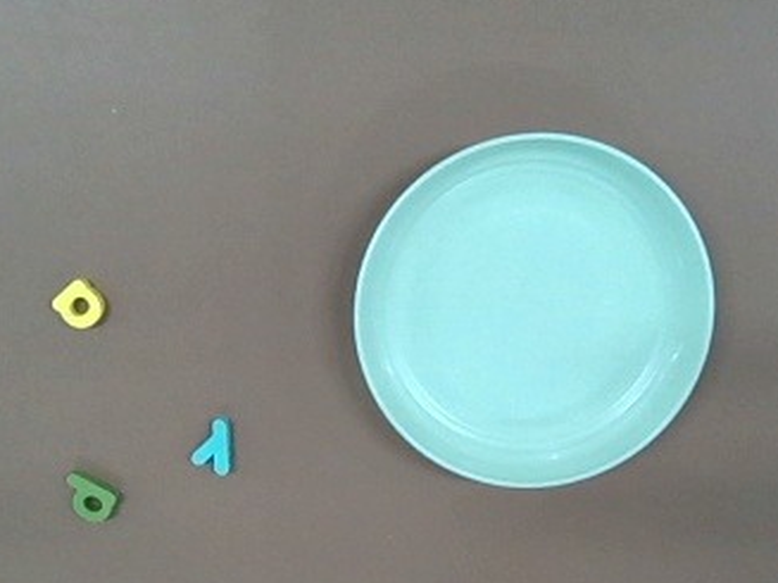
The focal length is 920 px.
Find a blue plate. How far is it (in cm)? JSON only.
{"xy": [534, 281], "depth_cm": 52.4}
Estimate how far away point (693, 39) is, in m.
0.490
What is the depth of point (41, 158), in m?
0.513
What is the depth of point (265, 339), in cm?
54.1
